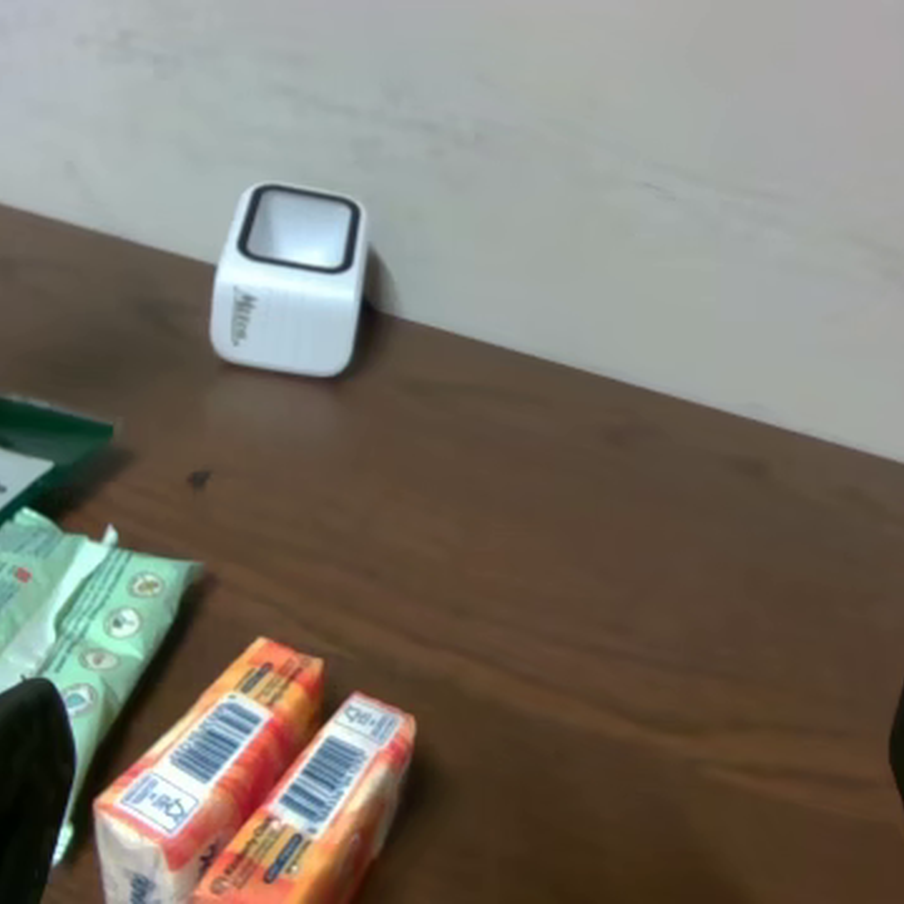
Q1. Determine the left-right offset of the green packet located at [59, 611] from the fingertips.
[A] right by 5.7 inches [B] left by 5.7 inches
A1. [B] left by 5.7 inches

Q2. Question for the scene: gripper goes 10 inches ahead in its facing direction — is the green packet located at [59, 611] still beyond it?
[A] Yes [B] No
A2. [B] No

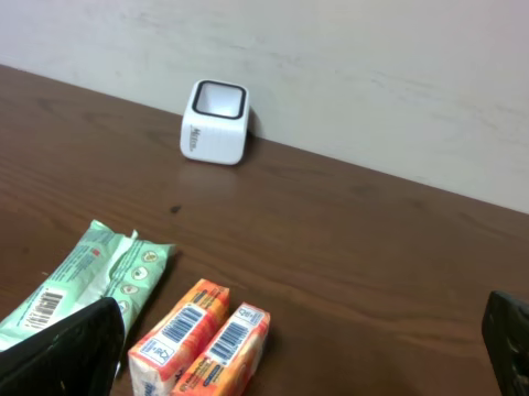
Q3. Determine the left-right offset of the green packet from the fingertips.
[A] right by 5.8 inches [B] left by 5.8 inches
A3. [B] left by 5.8 inches

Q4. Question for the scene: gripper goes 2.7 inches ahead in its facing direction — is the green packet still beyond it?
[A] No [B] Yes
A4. [B] Yes

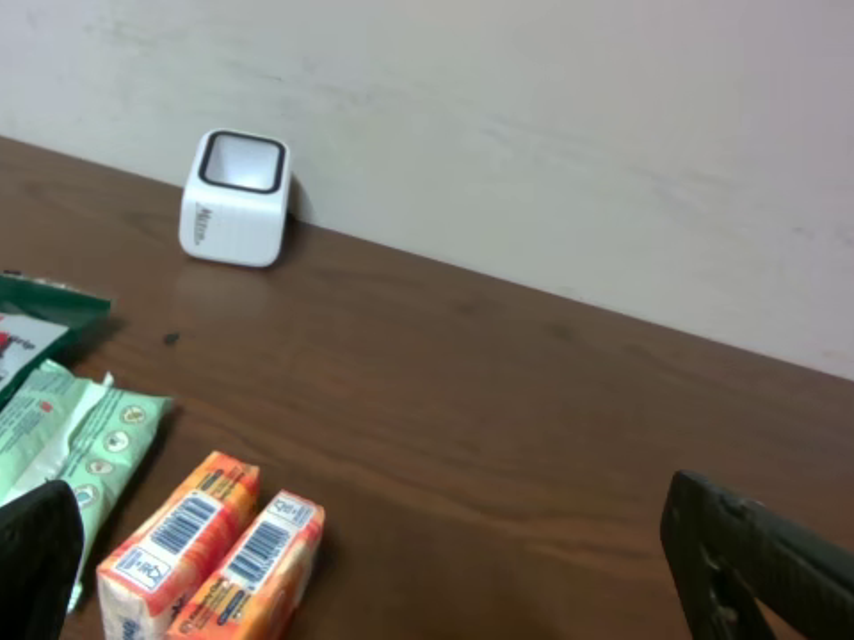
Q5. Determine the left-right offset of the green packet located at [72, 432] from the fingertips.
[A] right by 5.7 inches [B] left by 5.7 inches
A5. [B] left by 5.7 inches

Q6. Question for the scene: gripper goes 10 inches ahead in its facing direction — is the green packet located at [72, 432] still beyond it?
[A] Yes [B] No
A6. [B] No

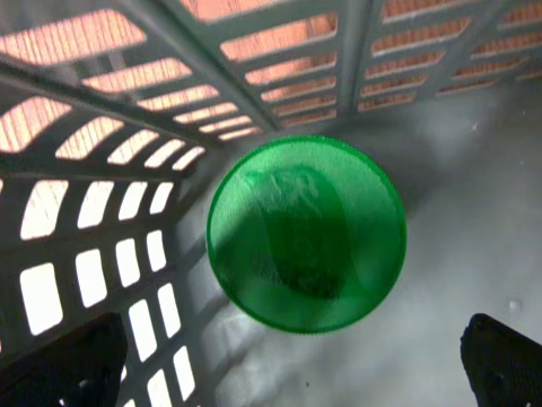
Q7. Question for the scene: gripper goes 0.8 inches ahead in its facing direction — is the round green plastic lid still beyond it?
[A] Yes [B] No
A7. [A] Yes

